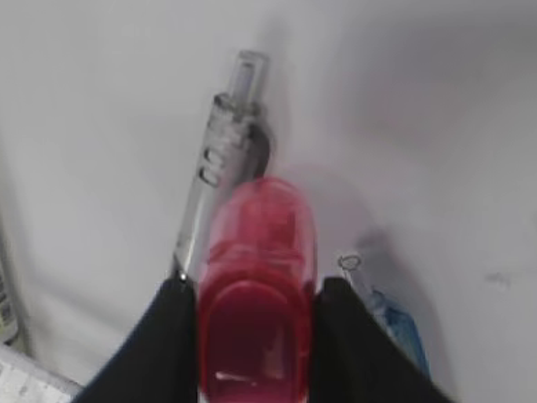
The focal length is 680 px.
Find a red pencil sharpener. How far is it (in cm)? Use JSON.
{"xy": [258, 282], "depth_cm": 10.5}
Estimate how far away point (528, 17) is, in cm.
14.0
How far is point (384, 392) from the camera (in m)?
0.081
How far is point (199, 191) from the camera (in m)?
0.157
